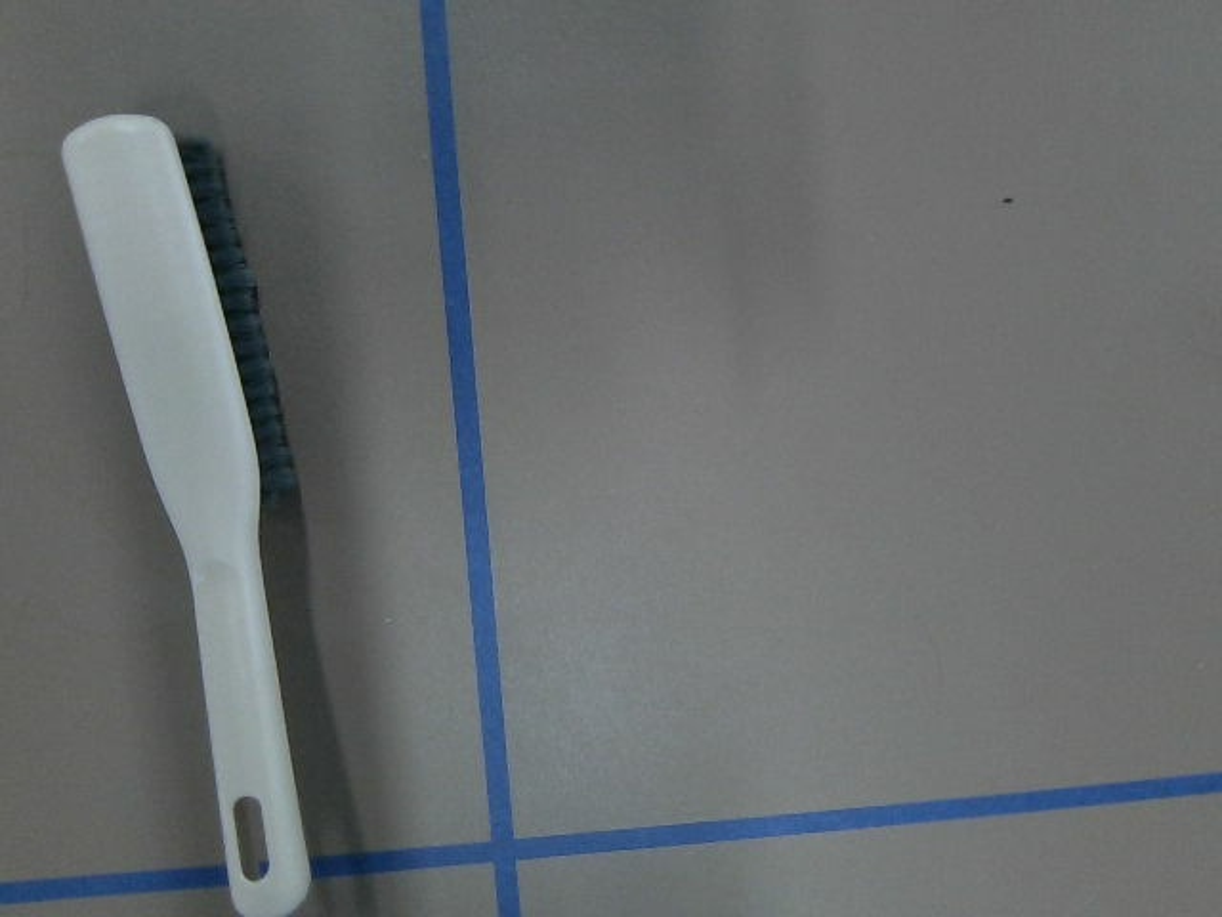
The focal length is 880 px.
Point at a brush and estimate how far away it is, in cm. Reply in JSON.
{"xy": [176, 285], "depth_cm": 30.7}
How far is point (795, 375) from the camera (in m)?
0.37
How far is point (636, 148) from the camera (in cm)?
35.7
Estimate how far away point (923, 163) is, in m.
0.36
